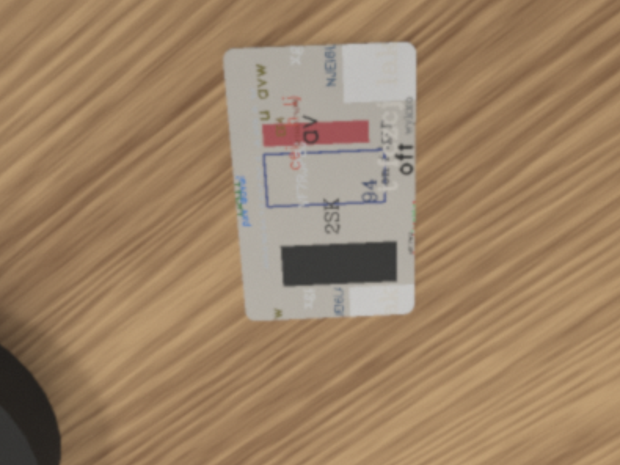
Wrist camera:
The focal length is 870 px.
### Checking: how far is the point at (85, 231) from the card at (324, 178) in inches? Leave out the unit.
2.9

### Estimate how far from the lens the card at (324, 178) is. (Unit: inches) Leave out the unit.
10.2

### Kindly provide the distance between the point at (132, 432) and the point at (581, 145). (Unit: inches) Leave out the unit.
6.9

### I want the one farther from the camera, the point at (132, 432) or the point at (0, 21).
point at (132, 432)

